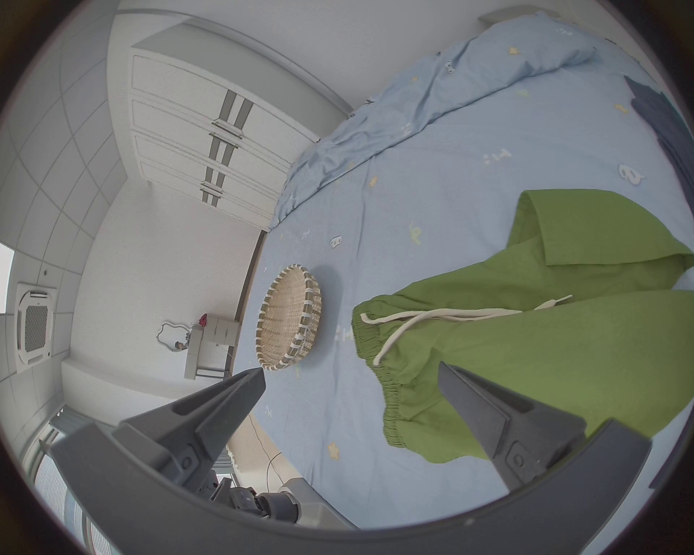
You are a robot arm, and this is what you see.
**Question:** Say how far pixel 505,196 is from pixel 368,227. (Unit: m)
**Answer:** 0.280 metres

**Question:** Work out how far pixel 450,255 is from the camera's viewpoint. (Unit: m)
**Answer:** 0.256 metres

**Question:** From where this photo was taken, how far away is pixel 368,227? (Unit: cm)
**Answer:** 42.2 centimetres

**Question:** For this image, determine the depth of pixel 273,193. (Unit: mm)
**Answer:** 1565 millimetres

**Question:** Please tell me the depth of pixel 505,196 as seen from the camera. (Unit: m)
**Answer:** 0.209 metres

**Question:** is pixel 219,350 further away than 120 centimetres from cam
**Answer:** Yes

